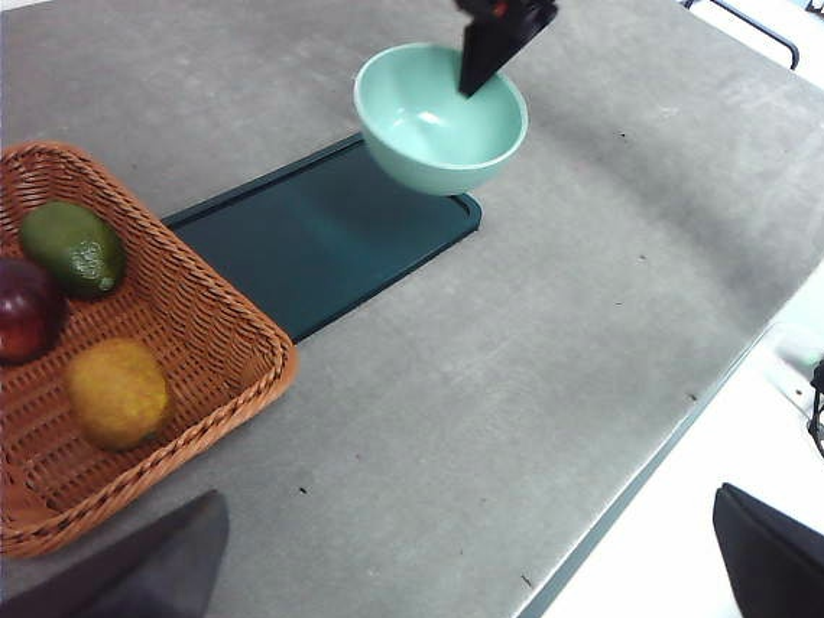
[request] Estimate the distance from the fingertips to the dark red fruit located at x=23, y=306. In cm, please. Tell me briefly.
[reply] About 40.8 centimeters straight-line.
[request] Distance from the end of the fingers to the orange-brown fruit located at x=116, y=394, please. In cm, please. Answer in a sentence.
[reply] Distance is 34.5 centimeters.
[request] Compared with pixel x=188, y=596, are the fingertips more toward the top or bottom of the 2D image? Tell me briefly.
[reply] The fingertips are nearer the top of the 2D image than pixel x=188, y=596.
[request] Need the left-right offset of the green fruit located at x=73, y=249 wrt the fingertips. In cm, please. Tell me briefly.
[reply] 27.2 centimeters left or so.
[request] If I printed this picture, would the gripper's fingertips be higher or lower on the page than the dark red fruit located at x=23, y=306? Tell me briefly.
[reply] In the picture, the gripper's fingertips appear lower than the dark red fruit located at x=23, y=306.
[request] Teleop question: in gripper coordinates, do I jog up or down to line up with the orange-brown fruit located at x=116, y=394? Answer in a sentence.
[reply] Go down.
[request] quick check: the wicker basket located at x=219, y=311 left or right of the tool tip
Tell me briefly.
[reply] The wicker basket located at x=219, y=311? left.
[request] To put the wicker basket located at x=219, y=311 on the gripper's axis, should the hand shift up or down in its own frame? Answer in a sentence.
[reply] It's down.
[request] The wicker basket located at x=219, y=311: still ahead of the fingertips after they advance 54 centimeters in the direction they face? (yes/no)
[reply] no
